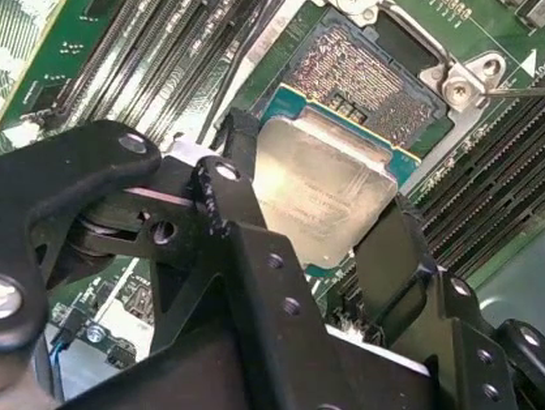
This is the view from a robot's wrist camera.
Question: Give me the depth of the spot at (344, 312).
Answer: 20.1 cm

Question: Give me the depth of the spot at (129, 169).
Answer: 9.7 cm

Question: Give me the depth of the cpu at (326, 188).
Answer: 14.3 cm

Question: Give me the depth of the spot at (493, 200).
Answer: 18.8 cm

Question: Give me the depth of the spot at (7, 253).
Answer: 6.6 cm

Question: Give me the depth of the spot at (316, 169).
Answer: 14.0 cm

